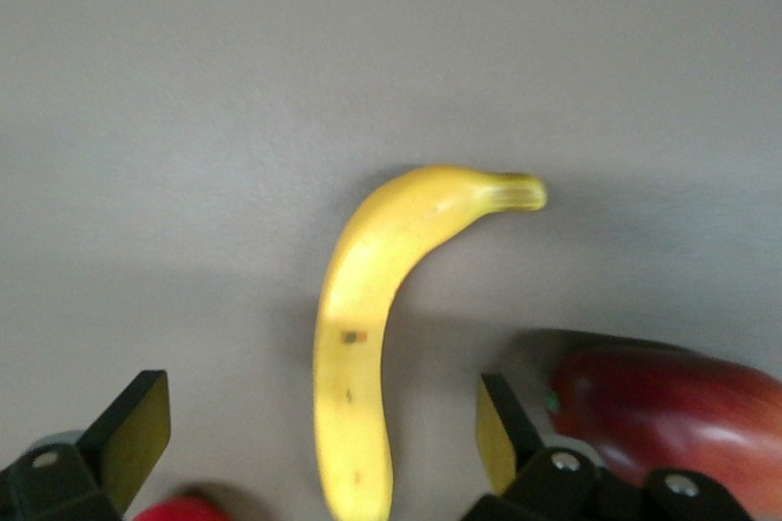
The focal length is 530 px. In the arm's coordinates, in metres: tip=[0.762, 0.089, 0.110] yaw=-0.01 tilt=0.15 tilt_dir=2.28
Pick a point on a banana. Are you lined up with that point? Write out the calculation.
Banana: pixel (358, 332)
Spot straight below the gripper: (348, 344)
Error right in the picture ≈ 0.004 m
Error up in the picture ≈ 0.006 m
Picture right, in the arm's axes = (cos(yaw), sin(yaw)) = (cos(-0.01), sin(-0.01)) = (1.000, -0.010)
Picture up, in the arm's axes = (-sin(yaw), cos(yaw)) = (0.010, 1.000)
Move = error right × picture right + error up × picture up = 0.004 × (1.000, -0.010) + 0.006 × (0.010, 1.000) = (0.004, 0.006) m
Goal = tip + move = (0.762, 0.089) + (0.004, 0.006) = (0.766, 0.095) m
Distance to move = √(0.004² + 0.006²) = 0.007 m
Lined up (within 0.02 m)? 0.007 < 0.02, so yes
